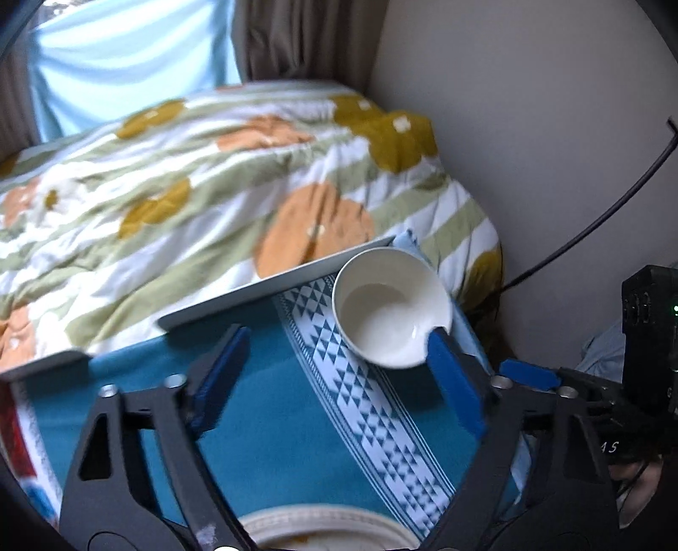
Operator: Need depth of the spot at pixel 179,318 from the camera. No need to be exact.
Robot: 21 cm
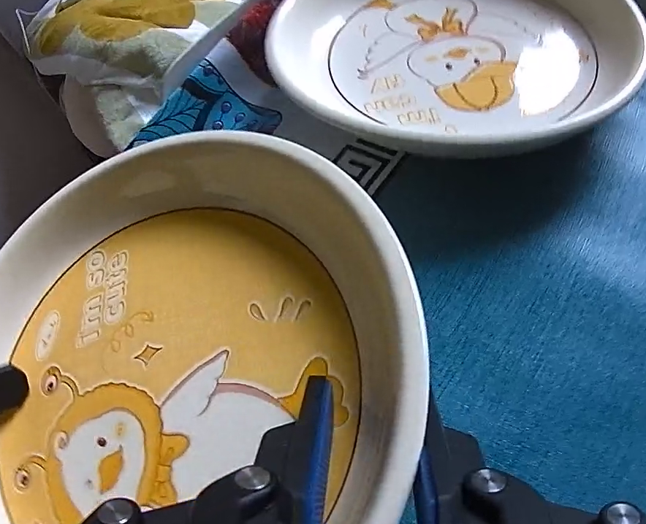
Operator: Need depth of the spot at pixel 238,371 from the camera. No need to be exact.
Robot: 14 cm
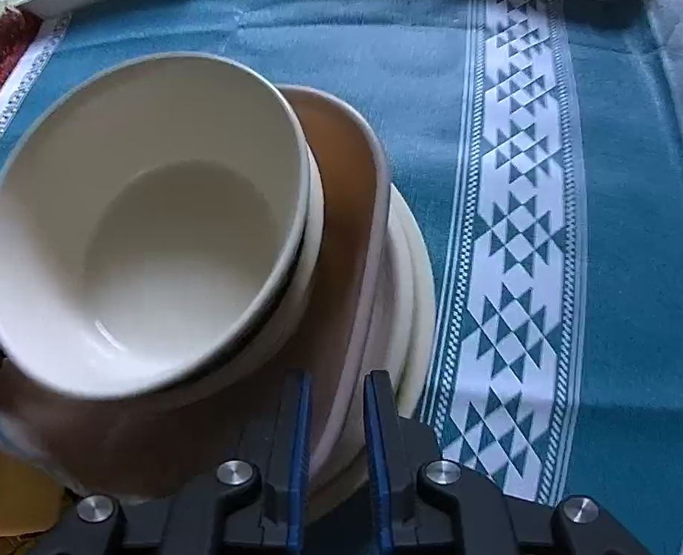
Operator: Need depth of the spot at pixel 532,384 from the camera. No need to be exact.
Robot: 19 cm
